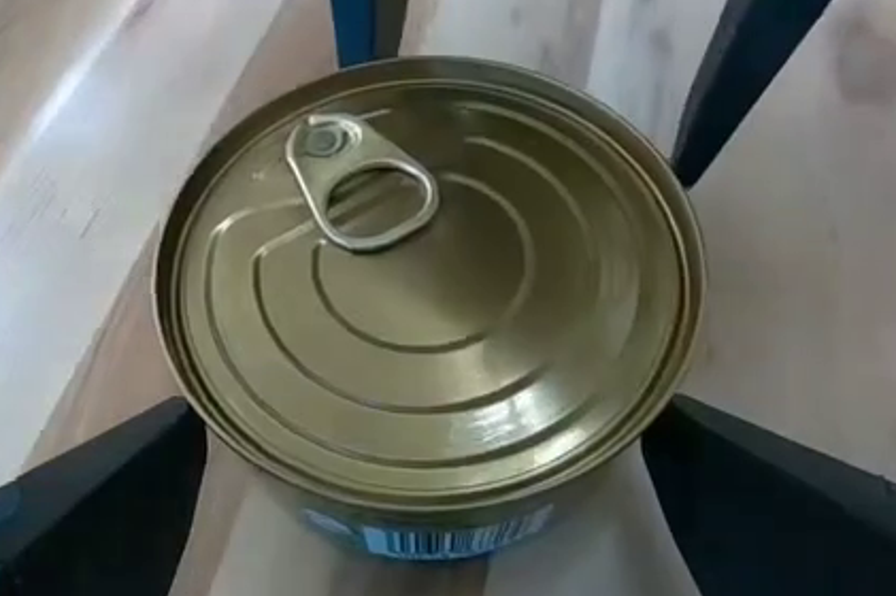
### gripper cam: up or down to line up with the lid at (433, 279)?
Up.

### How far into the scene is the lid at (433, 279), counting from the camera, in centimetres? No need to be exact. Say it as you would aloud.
Ten centimetres.

